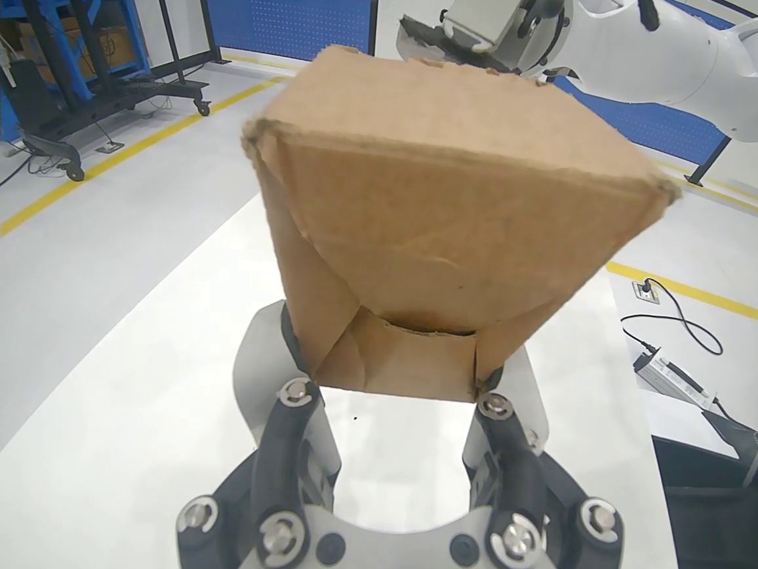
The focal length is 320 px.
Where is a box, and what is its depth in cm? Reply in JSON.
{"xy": [438, 206], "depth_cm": 6.1}
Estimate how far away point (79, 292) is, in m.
1.024
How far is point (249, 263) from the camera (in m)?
0.398
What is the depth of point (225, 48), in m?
2.668
